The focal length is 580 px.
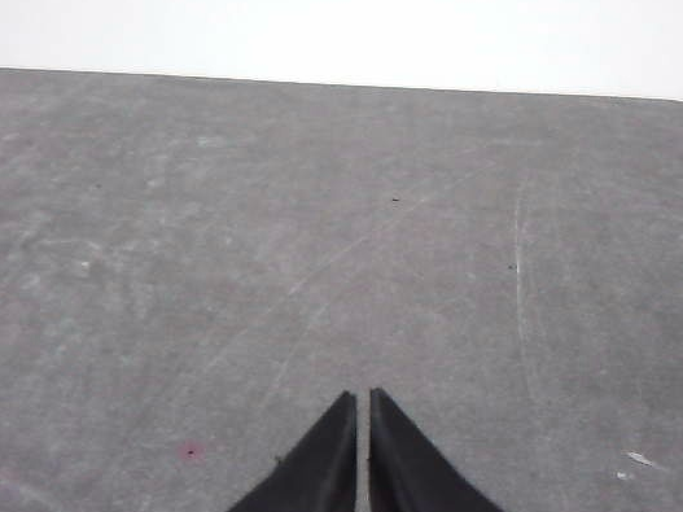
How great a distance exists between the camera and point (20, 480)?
0.235 metres

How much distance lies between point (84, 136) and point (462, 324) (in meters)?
0.386

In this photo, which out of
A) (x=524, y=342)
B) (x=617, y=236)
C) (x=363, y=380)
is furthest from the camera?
(x=617, y=236)

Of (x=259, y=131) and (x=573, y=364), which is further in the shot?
(x=259, y=131)

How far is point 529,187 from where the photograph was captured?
0.473 metres

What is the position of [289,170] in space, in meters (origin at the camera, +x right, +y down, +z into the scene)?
(-0.043, -0.071, 0.488)

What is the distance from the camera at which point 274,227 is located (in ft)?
1.337

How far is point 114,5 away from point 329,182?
37.9 cm

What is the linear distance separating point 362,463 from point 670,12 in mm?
628

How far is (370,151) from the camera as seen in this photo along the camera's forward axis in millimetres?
529

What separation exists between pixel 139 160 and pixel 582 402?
1.266 feet

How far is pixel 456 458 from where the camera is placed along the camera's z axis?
0.247 meters

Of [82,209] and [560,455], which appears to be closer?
[560,455]

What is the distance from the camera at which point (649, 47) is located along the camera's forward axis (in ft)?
2.134

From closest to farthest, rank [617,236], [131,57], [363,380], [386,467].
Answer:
[386,467] < [363,380] < [617,236] < [131,57]

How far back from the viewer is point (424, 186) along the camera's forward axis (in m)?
0.469

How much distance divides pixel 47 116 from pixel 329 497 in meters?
0.587

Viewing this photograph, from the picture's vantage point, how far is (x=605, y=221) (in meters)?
0.429

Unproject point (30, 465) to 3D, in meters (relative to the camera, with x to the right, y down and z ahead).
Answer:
(-0.125, 0.085, 0.240)

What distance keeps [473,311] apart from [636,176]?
26.1 cm

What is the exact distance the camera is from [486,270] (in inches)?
14.56

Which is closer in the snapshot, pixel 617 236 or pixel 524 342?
pixel 524 342

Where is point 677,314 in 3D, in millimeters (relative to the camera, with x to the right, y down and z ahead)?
(195, 34, 335)
